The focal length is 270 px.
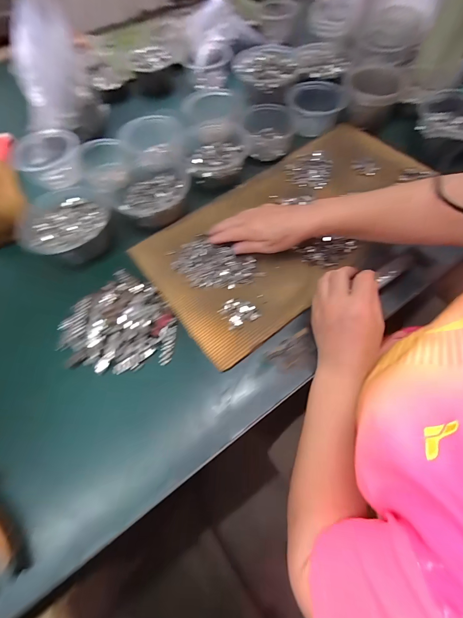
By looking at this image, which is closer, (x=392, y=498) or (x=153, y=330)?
(x=392, y=498)

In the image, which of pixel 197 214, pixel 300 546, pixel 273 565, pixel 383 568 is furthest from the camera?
pixel 273 565

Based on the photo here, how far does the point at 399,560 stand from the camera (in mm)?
173

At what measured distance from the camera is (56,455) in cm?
57.0

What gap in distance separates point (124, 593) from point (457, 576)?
0.979 meters

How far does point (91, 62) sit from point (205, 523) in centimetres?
130.0

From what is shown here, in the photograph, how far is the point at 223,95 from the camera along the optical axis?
22.25 inches

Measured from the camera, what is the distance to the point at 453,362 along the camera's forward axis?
9.22 inches

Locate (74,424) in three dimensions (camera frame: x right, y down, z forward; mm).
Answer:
(-357, 261, 611)

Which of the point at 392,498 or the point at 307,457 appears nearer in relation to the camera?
the point at 392,498

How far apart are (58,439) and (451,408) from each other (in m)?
0.694

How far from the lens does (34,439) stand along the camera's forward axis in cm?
55.7

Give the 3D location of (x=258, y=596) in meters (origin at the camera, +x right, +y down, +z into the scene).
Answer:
(0.074, 0.792, 0.744)

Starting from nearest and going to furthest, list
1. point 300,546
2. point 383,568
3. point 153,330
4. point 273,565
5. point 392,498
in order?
point 383,568, point 392,498, point 300,546, point 153,330, point 273,565

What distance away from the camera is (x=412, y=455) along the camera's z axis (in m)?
0.199

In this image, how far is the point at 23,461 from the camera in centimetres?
52.9

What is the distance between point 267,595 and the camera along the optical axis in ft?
2.451

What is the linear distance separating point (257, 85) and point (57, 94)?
401mm

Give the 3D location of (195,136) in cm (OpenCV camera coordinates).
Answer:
(-7.3, -35.2, 55.1)

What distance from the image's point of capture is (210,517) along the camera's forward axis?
0.838 m

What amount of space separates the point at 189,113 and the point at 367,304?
20.99 inches

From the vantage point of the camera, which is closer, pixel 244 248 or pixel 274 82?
pixel 244 248

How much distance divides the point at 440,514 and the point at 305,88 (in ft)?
2.280
